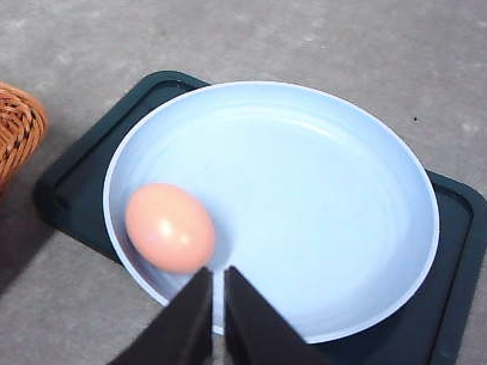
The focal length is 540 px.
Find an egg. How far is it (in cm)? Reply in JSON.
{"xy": [170, 226], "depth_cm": 28.9}
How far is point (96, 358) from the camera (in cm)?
28.6
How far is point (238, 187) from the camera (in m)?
0.354
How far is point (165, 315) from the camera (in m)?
0.098
